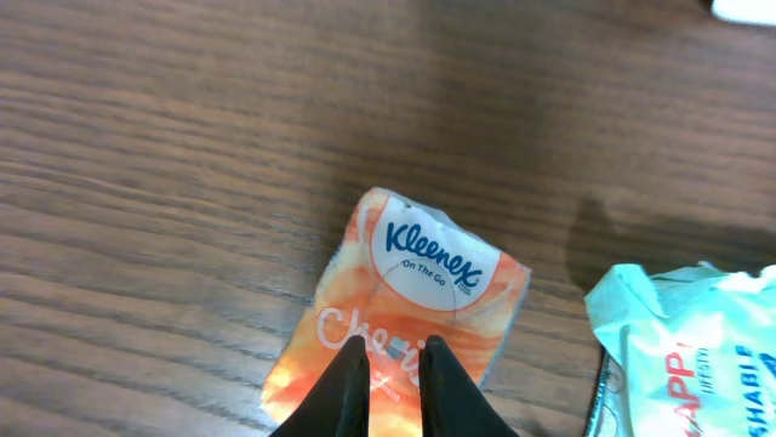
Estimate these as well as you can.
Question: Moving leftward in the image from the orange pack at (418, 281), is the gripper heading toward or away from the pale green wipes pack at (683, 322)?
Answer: away from

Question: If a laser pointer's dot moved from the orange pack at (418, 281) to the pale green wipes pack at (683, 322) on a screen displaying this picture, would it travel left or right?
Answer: right

